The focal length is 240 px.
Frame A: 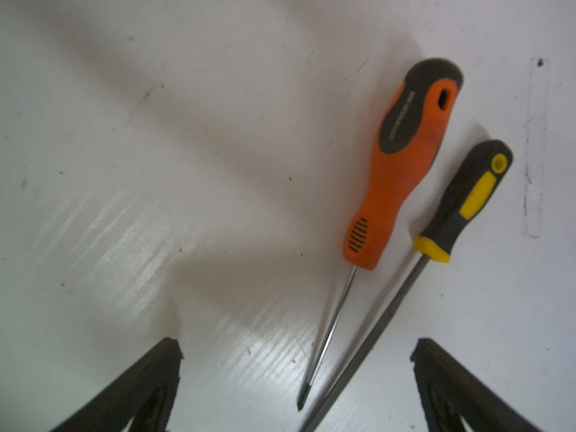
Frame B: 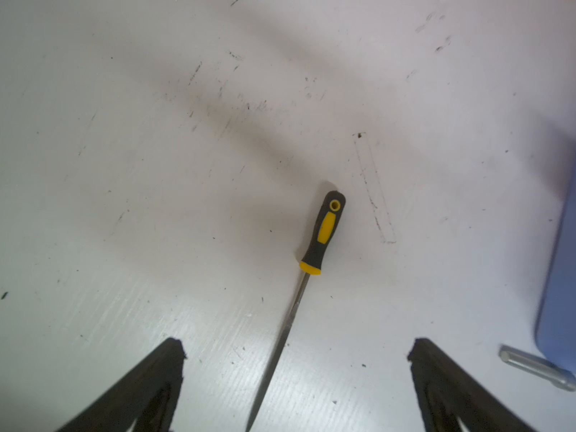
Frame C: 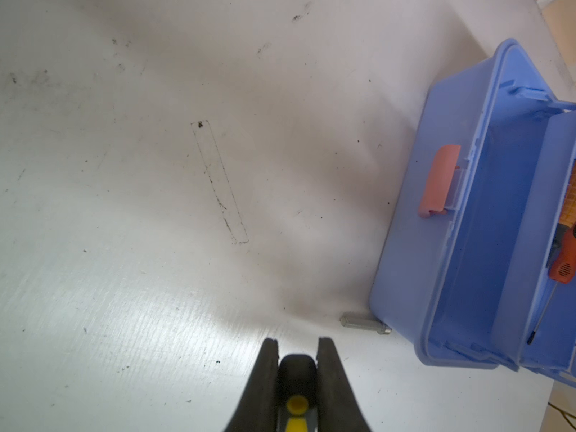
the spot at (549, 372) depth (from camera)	229mm
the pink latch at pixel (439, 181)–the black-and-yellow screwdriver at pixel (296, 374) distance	166mm
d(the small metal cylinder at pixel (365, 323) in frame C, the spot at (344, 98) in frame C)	207mm
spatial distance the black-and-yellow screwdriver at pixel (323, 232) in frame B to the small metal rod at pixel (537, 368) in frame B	215mm
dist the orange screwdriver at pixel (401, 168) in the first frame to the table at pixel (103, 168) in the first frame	116mm
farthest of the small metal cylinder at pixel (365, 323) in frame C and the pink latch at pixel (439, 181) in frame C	the small metal cylinder
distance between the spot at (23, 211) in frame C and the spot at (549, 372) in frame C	445mm
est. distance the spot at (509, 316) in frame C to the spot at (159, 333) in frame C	294mm
